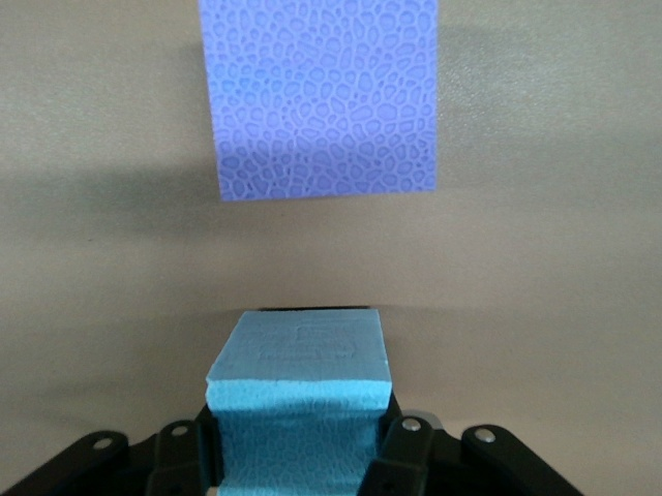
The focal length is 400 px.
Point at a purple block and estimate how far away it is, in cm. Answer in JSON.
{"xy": [322, 98], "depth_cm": 9.7}
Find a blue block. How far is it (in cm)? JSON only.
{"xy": [299, 397], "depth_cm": 12.7}
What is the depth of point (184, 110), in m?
0.155
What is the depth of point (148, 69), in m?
0.152
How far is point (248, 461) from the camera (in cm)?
13.1
